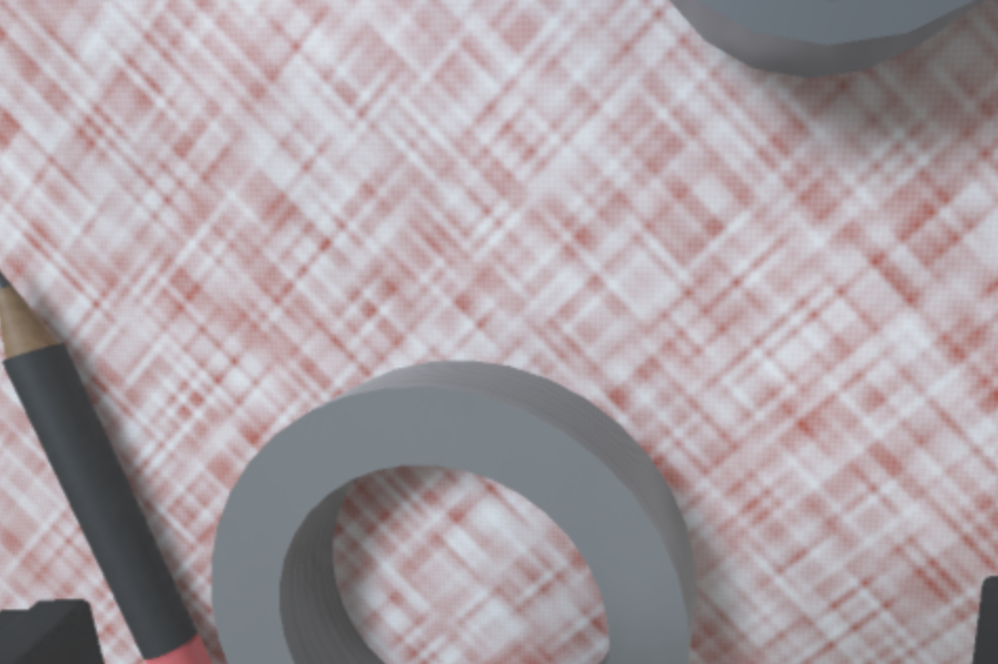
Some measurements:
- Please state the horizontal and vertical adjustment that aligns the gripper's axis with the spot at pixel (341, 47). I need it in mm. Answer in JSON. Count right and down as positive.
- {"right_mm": -49, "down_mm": -77}
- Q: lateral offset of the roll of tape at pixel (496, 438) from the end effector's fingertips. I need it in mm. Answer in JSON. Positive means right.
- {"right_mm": -14}
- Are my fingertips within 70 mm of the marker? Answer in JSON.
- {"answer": false}
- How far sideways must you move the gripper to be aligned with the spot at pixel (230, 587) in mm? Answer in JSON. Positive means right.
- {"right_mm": -78}
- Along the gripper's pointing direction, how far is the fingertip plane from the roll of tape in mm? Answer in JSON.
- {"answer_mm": 67}
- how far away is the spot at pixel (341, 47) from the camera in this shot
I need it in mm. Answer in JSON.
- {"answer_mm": 173}
